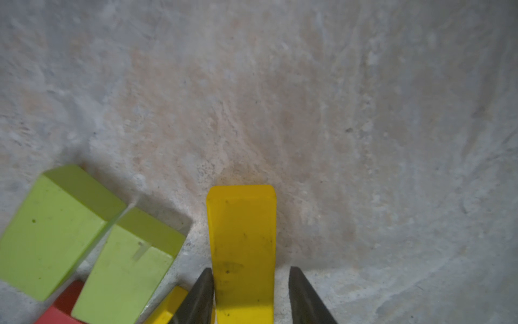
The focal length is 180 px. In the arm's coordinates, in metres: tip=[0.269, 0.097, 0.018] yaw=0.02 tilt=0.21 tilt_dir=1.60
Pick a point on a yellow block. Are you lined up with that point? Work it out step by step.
Yellow block: at (242, 238)
Spot straight below the gripper: (253, 272)
Gap right in the image ≈ -0.005 m
Gap up in the image ≈ 0.027 m
Image right, in the arm's axes = (cos(yaw), sin(yaw)) = (cos(0.02), sin(0.02)) = (1.000, 0.020)
Image up, in the arm's axes = (-sin(yaw), cos(yaw)) = (-0.020, 1.000)
Move = gap right × image right + gap up × image up = -0.005 × (1.000, 0.020) + 0.027 × (-0.020, 1.000) = (-0.006, 0.027) m
New position = tip + move = (0.269, 0.097) + (-0.006, 0.027) = (0.263, 0.124) m
Distance to move = √((-0.006)² + 0.027²) = 0.028 m
Lined up (within 0.02 m)? 0.028 ≥ 0.02, so no
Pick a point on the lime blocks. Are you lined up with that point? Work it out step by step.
Lime blocks: at (56, 232)
Spot straight below the gripper: (253, 272)
Gap right in the image ≈ -0.086 m
Gap up in the image ≈ 0.029 m
Image right, in the arm's axes = (cos(yaw), sin(yaw)) = (cos(0.02), sin(0.02)) = (1.000, 0.020)
Image up, in the arm's axes = (-sin(yaw), cos(yaw)) = (-0.020, 1.000)
Move = gap right × image right + gap up × image up = -0.086 × (1.000, 0.020) + 0.029 × (-0.020, 1.000) = (-0.087, 0.027) m
New position = tip + move = (0.269, 0.097) + (-0.087, 0.027) = (0.182, 0.124) m
Distance to move = √((-0.087)² + 0.027²) = 0.091 m
Lined up (within 0.02 m)? 0.091 ≥ 0.02, so no
